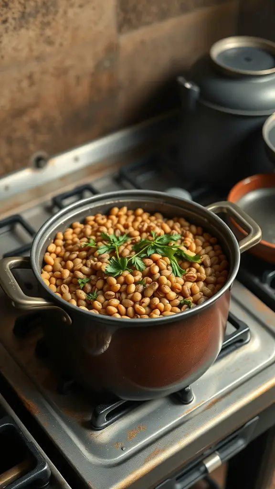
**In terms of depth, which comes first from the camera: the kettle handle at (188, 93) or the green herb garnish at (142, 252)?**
green herb garnish

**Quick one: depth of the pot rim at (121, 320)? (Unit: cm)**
91.2

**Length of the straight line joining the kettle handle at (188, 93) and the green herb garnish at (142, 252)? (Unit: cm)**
32.3

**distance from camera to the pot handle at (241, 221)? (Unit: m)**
1.059

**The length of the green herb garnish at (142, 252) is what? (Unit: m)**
0.140

